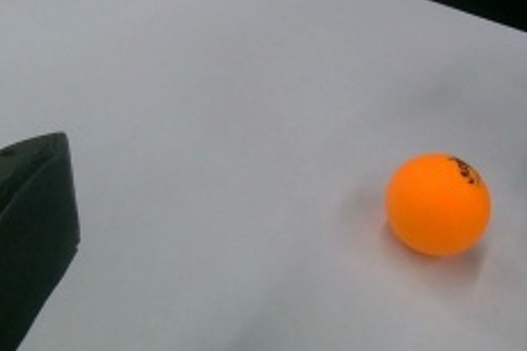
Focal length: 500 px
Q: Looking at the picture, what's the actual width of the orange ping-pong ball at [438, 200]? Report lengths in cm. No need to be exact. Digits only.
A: 4
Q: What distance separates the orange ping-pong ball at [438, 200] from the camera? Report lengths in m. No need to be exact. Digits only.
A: 0.18
